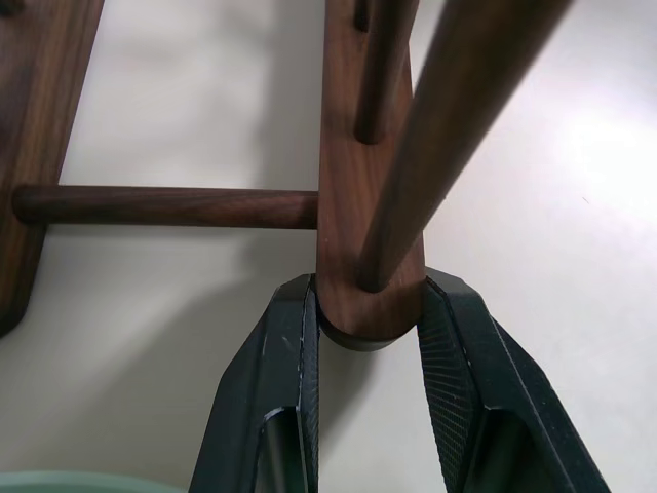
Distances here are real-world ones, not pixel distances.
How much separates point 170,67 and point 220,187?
53 millimetres

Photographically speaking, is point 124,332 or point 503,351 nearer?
point 503,351

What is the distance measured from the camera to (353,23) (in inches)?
4.69

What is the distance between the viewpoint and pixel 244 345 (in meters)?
0.069

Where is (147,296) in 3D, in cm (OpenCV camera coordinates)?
(-5.0, 1.3, 11.0)

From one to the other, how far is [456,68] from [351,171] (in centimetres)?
5.9

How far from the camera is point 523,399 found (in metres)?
0.060

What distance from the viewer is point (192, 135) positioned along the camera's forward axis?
127 millimetres

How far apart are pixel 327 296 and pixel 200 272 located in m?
0.045

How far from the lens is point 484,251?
12.1 cm

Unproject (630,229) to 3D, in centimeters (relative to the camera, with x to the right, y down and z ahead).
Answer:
(9.8, -0.6, 13.0)

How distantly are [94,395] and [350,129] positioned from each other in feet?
0.305

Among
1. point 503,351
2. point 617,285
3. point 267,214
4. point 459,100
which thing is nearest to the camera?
point 459,100

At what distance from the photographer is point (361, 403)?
0.328 feet

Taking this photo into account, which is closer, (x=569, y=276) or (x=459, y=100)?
(x=459, y=100)

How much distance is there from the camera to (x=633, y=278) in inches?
4.87

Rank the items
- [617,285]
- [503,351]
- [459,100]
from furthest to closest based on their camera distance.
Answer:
[617,285] > [503,351] > [459,100]

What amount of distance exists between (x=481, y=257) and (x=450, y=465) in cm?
6.6

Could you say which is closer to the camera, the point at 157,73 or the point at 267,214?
the point at 267,214

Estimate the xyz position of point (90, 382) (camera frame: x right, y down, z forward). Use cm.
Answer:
(-6.0, 3.4, 10.2)

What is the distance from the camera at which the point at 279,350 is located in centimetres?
6.8

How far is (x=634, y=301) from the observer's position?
121 mm
